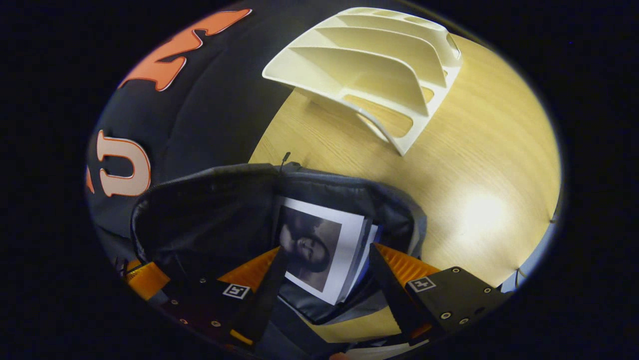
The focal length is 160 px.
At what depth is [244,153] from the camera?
1.718 feet

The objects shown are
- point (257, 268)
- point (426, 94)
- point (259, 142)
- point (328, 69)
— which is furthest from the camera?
point (259, 142)

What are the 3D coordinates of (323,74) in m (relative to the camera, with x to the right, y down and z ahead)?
(0.005, -0.241, 0.241)

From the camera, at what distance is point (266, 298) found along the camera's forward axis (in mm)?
69

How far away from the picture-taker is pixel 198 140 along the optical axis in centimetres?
36.1

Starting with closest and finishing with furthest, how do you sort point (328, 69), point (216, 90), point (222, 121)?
point (328, 69) → point (216, 90) → point (222, 121)

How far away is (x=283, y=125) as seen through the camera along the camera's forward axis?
440 millimetres

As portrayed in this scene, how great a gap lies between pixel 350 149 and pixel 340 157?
26mm

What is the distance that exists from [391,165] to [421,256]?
0.165 metres

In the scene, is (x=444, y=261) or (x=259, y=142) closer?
(x=444, y=261)

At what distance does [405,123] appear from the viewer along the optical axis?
21.4cm

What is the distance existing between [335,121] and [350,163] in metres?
0.113

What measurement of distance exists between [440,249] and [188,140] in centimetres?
63.8

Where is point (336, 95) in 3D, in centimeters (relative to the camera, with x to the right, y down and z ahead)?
(3.3, -21.3, 29.3)

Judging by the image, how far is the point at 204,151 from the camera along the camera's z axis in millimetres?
405

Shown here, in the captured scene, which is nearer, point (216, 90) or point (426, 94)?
point (426, 94)

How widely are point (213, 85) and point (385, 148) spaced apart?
17.68 inches

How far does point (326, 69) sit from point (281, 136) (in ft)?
0.854

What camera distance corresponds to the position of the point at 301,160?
14.55 inches

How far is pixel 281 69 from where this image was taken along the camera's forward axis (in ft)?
0.652

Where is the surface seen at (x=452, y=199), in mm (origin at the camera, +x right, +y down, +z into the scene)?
(178, 24, 162)

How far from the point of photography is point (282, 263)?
0.125 metres

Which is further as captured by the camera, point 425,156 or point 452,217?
point 425,156
